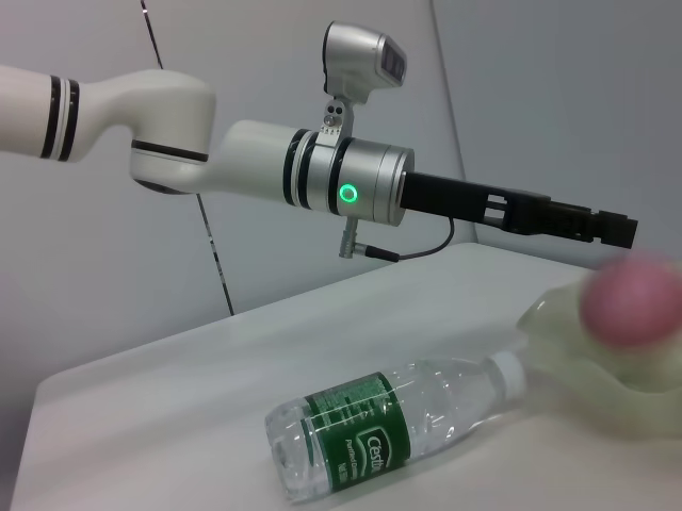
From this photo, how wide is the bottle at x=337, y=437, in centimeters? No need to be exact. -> About 6 centimeters.
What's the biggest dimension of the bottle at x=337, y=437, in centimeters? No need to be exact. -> About 18 centimeters.
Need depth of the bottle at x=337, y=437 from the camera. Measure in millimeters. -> About 395 millimeters.
